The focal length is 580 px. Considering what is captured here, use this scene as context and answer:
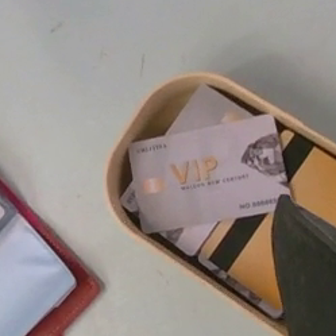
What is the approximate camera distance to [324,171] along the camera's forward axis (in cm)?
32.4

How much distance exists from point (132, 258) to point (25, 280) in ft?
0.227

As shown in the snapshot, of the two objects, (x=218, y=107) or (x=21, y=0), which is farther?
(x=21, y=0)

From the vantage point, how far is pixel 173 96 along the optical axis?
0.338 m

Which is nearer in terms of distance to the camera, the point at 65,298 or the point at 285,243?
the point at 285,243

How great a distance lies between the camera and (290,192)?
0.326 m

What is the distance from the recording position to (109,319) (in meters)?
0.363

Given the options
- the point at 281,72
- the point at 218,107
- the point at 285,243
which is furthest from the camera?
the point at 281,72

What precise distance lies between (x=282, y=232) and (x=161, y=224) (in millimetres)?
196

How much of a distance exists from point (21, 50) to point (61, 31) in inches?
1.24

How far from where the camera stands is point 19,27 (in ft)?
1.291

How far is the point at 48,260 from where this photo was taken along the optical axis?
1.193ft

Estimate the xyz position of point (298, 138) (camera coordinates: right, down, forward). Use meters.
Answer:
(0.072, -0.017, 0.328)

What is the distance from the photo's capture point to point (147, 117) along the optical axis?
13.40 inches

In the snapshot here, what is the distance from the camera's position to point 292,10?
1.182ft

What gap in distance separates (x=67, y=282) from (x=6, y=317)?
0.151ft

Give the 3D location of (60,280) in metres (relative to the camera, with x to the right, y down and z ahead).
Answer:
(-0.067, 0.069, 0.359)
